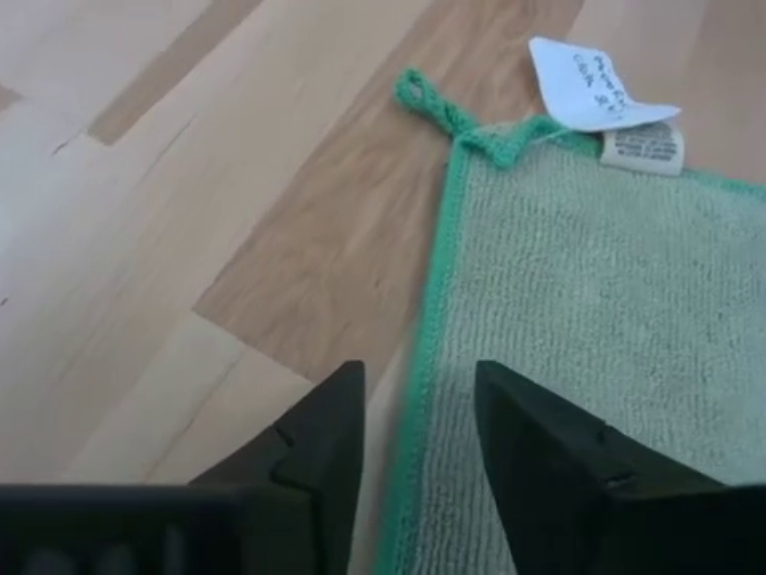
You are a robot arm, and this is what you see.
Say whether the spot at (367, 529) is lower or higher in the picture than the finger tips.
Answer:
lower
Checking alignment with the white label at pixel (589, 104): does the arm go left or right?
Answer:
right
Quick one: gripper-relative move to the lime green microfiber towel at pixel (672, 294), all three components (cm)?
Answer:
right by 7.5; up by 0.3; forward by 4.0
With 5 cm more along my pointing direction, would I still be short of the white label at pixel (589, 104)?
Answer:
yes
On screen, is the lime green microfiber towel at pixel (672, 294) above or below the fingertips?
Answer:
above
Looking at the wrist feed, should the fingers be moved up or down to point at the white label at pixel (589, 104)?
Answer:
up
